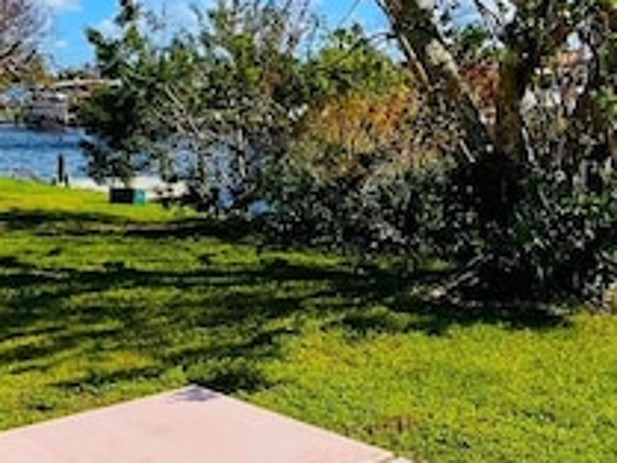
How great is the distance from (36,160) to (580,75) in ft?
91.8

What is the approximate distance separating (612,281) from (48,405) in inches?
136

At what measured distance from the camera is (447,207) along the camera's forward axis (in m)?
7.74

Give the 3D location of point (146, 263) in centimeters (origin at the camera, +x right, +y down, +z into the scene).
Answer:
(-129, 27, 856)

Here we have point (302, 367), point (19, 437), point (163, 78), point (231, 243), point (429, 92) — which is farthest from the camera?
point (163, 78)

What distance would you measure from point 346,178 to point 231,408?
18.0 ft

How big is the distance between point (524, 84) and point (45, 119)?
16.9 m

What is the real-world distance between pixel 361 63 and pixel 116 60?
4.17m

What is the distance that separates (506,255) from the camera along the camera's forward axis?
6431mm

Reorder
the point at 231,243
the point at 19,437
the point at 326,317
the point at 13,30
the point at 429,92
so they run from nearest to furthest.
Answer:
the point at 19,437 < the point at 326,317 < the point at 429,92 < the point at 231,243 < the point at 13,30

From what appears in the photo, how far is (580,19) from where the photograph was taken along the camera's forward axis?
5.68m

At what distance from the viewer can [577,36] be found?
239 inches

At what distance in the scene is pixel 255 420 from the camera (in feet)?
13.2

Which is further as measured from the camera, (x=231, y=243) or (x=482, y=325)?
(x=231, y=243)

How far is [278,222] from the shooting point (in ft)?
33.9

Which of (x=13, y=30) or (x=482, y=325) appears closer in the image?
(x=482, y=325)

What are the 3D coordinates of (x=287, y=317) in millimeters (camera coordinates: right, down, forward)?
(-104, 510, 6038)

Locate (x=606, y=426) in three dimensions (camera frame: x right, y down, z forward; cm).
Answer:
(117, 77, 380)

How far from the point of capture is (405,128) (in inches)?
361

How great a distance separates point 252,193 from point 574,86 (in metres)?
5.23

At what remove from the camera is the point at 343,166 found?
9577mm

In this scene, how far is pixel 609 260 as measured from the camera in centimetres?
602

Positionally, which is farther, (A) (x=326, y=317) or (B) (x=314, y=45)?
(B) (x=314, y=45)
